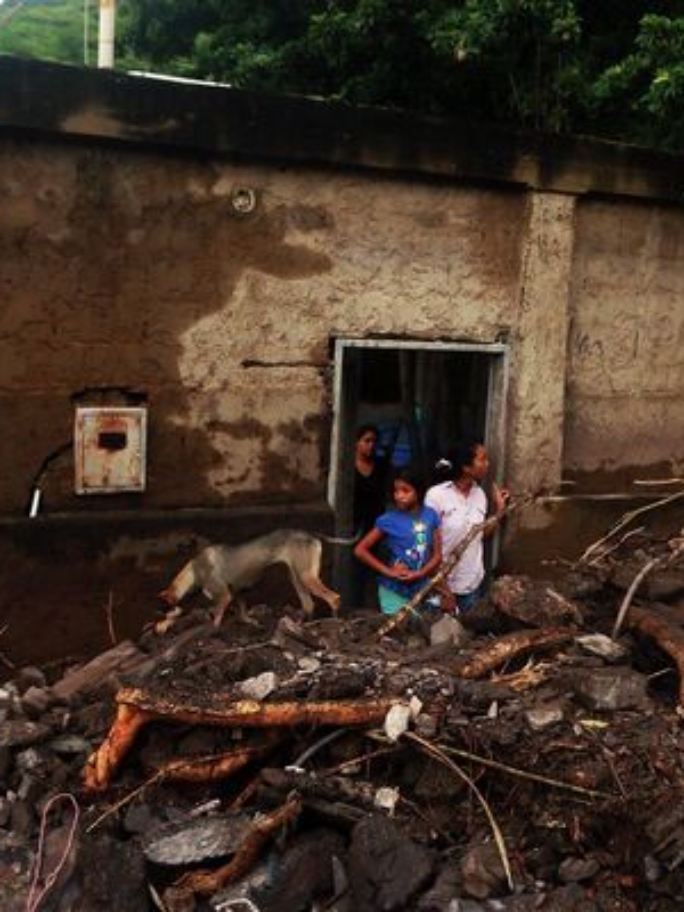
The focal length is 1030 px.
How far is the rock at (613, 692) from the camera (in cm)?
403.9
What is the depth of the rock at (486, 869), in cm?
345.3
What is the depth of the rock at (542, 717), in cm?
383.2
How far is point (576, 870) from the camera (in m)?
3.448
